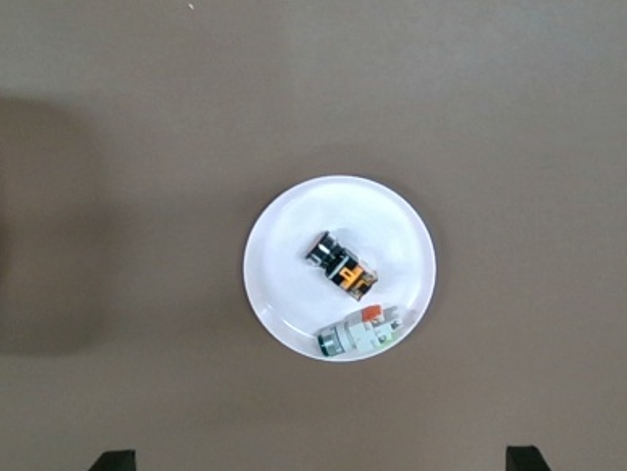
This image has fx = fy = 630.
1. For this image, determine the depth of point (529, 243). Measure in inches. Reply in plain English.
The distance between the lens and point (529, 243) is 23.6in.
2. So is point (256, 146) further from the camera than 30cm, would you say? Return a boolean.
True
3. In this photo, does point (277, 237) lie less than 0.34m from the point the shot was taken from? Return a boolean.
False
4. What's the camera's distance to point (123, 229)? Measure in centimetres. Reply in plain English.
The distance from the camera to point (123, 229) is 62.5cm.
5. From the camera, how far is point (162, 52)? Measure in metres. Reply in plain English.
The camera is separated from point (162, 52) by 0.588m.
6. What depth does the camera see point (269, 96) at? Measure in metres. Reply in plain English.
Point (269, 96) is at a depth of 0.589m.
